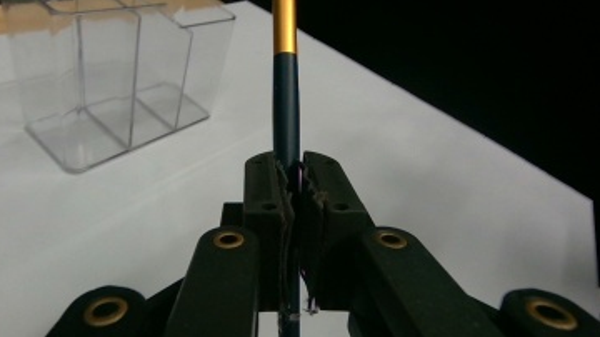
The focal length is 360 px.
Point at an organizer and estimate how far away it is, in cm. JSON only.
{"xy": [119, 34], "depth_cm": 18.6}
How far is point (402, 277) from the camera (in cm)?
6.0
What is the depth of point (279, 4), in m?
0.097
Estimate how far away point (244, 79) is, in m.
0.371
